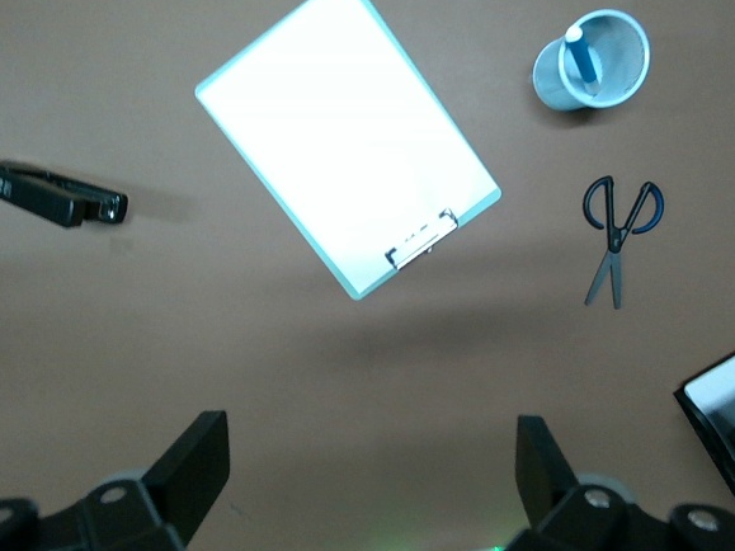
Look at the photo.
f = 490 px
Must the jaws be moved left so they line up with the blue marker seen at (574,39)? Answer: No.
If the end effector travels 200 mm straight along where it's pointed, does it stop short of the blue marker seen at (574,39)? Answer: Yes.
